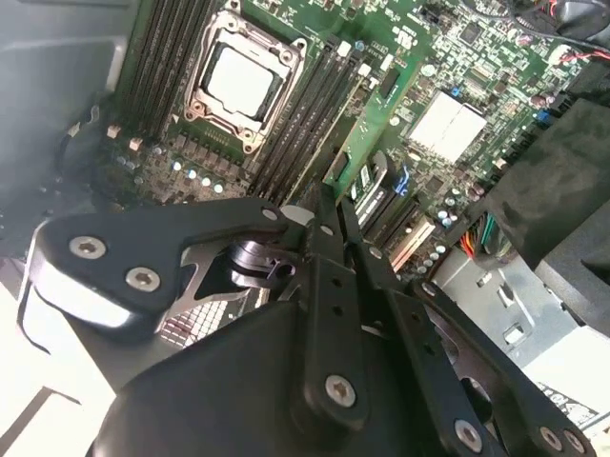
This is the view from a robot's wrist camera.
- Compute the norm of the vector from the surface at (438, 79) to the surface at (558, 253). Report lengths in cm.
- 15.2 cm
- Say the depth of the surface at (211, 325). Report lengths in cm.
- 31.5 cm
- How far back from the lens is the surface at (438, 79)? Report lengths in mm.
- 286 mm
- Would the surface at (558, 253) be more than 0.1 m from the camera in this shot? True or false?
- true
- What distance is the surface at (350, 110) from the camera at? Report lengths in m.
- 0.304 m
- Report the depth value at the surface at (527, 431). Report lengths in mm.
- 82 mm
